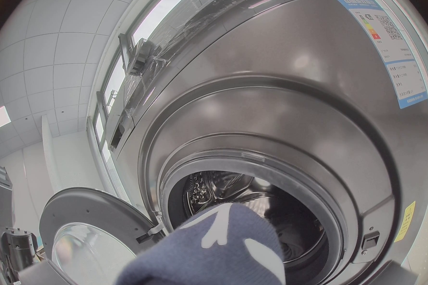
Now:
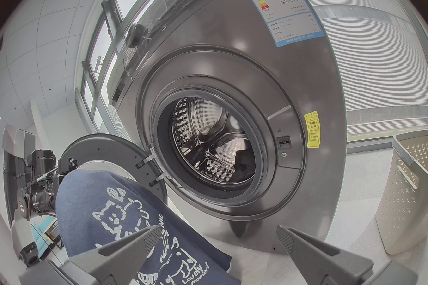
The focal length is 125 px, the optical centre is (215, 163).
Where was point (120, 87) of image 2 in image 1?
[120, 130]
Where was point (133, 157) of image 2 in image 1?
[133, 229]
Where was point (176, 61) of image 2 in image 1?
[210, 102]
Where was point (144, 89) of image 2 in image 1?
[151, 141]
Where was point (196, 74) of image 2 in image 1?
[251, 131]
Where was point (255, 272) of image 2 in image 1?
out of view
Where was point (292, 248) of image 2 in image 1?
on the gripper
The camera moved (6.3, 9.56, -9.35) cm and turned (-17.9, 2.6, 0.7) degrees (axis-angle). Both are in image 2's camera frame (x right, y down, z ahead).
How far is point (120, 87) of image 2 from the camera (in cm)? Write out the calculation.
Same point in image 1: (120, 130)
Lens distortion: too large to triangulate
Depth ≈ 29.0 cm
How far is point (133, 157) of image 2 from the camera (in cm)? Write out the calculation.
Same point in image 1: (133, 229)
Lens distortion: too large to triangulate
Depth ≈ 35.9 cm
